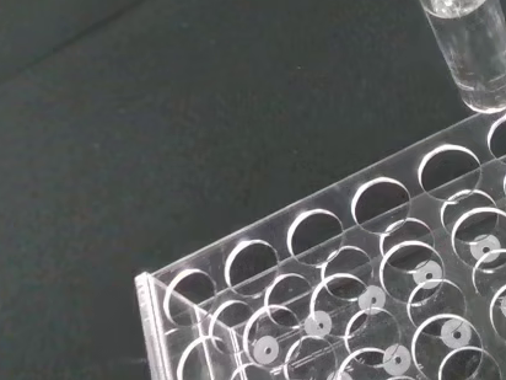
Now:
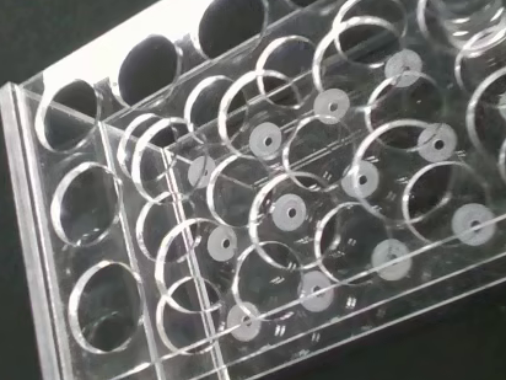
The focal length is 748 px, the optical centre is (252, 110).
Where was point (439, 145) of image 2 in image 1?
[456, 338]
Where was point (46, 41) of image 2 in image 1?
[127, 235]
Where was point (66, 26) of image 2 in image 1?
[146, 224]
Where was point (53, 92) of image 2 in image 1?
[176, 282]
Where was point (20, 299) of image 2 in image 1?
out of view
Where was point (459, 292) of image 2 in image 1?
out of view
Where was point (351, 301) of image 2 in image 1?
out of view
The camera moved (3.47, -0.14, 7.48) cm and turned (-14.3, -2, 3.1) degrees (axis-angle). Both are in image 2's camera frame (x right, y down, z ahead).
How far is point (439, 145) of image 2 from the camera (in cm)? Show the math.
Match in image 1: (456, 338)
Lens distortion: small
With the camera's turn undone = (456, 338) rotated by (14.3, 2, -3.1) degrees = (482, 134)
Parallax in x = 482 - 439 = 43 px
Pixels from centre = 482 - 252 = 230 px
Depth = (focal length * move right - pixels from centre * move ahead) / parallax = (748 * 3.47 - 230 * 7.48) / 43 = (2595.56 - 1720.4) / 43 = 875.16 / 43 = 20.4 cm
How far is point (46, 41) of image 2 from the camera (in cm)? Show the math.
Match in image 1: (127, 235)
Lens distortion: small
With the camera's turn undone = (127, 235) rotated by (14.3, 2, -3.1) degrees = (157, 53)
Parallax in x = 157 - 46 = 111 px
Pixels from centre = 157 - 252 = -95 px
Depth = (focal length * move right - pixels from centre * move ahead) / parallax = (748 * 3.47 - (-95) * 7.48) / 111 = (2595.56 - (-710.6)) / 111 = 3306.16 / 111 = 29.8 cm
